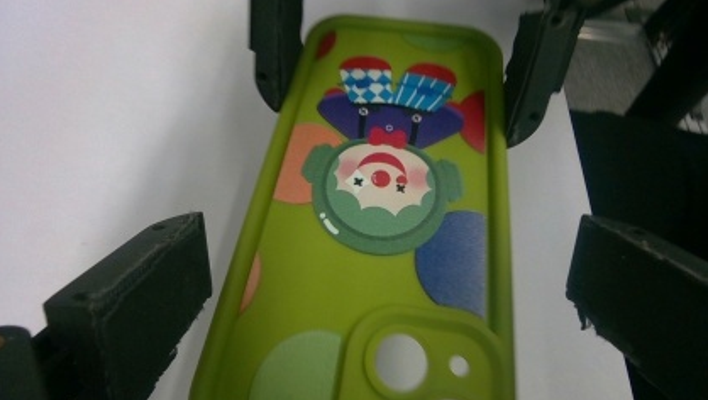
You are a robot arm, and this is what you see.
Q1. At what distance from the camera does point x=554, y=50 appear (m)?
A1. 0.094 m

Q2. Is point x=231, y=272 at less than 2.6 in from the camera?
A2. No

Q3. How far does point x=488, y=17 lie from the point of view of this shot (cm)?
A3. 26.7 cm

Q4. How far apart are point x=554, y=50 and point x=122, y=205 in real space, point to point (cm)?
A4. 19.5 cm

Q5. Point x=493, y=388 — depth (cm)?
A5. 7.5 cm

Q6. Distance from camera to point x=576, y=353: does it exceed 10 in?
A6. No

